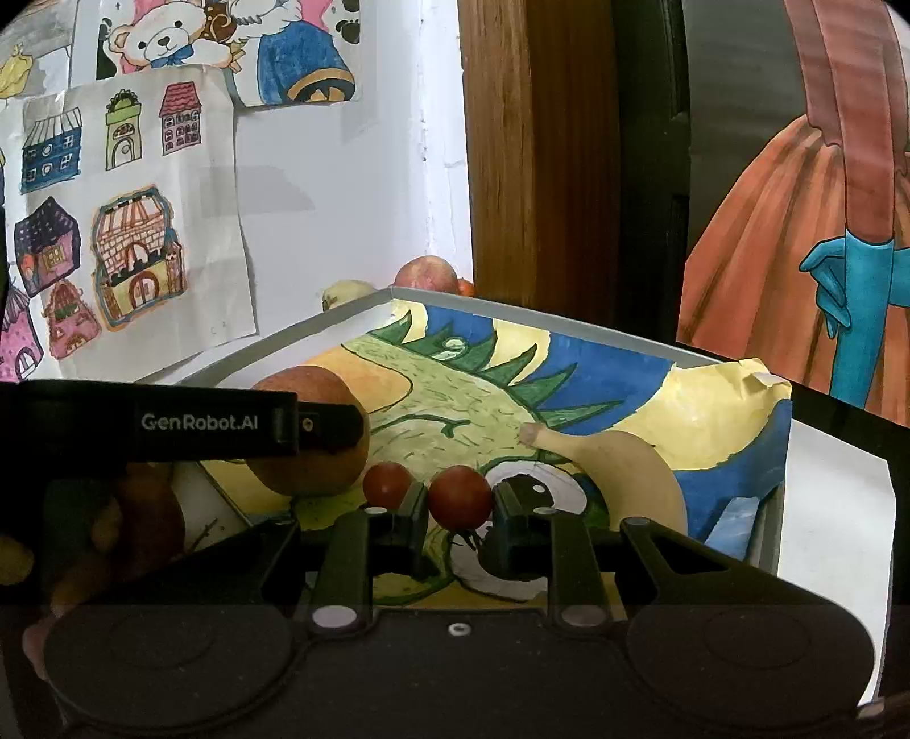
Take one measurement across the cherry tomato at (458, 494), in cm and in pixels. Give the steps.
Real size ~ 2.0 cm
Edges: (455, 465), (464, 531)
Apparent size = sqrt((464 - 455)**2 + (531 - 465)**2) = 67 px
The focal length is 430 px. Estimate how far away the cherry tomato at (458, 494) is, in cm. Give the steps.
Distance = focal length * real size / apparent size = 430 * 2.0 / 67 = 12.8 cm
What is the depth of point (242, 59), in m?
0.25
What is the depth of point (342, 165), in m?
0.37
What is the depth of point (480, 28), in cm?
30.5
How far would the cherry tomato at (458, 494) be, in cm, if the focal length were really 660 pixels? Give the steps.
Distance = focal length * real size / apparent size = 660 * 2.0 / 67 = 19.7 cm
